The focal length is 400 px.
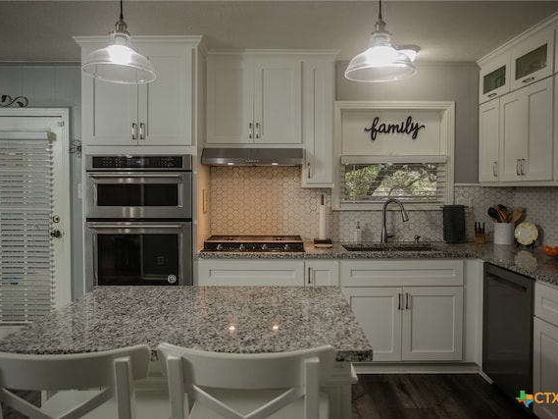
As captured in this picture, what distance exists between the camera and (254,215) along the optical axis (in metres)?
3.51

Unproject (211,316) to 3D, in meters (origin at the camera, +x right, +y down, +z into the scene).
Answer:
(-0.25, 0.39, 1.46)

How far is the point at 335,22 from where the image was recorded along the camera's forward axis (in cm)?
265

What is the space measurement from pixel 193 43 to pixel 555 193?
9.73ft

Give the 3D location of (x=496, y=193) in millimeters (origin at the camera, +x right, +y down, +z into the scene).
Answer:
(1952, -141, 3507)

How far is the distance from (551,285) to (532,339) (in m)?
0.36

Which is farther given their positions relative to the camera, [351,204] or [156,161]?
[351,204]

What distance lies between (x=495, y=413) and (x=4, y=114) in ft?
14.4

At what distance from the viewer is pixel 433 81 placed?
348 centimetres

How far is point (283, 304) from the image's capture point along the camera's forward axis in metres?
1.60

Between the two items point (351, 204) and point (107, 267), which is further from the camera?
point (351, 204)

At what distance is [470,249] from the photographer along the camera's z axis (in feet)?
10.0

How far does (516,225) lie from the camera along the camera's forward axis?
3414mm

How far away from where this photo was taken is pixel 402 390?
107 inches

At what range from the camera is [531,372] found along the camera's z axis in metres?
2.22

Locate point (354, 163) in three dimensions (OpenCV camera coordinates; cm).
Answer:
(67, -41, 350)

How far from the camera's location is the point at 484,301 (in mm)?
2789

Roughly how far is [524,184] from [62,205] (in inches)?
148

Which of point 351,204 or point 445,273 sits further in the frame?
point 351,204

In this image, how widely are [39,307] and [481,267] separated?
367 centimetres

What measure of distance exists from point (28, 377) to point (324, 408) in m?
0.79
